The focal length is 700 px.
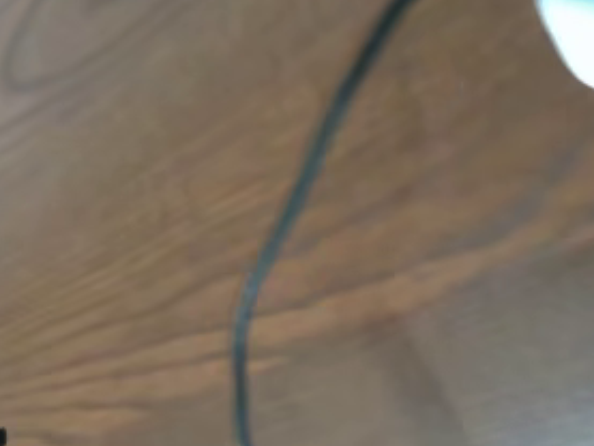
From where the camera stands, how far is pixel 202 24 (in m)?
0.370

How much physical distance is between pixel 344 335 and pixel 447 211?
3.01 inches

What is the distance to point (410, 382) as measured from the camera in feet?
0.991

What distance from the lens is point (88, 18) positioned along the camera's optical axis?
42.4cm

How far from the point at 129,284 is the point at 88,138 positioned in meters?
0.093

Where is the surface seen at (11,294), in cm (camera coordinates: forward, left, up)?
(47.2, 19.0, -4.8)

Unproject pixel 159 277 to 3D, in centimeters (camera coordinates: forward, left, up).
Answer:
(39.1, 7.6, -3.0)

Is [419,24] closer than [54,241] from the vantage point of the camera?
Yes

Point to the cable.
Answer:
[292,213]

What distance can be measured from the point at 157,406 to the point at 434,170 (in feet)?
0.685

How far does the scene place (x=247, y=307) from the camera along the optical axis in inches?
13.88

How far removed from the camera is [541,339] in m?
0.269

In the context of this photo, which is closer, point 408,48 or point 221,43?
point 408,48

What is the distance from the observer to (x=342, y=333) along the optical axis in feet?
1.058

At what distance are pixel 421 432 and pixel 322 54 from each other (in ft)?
0.579

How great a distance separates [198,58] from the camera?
37.2 cm

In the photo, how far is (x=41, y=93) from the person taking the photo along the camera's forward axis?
451 millimetres

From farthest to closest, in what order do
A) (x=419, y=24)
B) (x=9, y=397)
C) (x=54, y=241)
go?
(x=9, y=397) → (x=54, y=241) → (x=419, y=24)
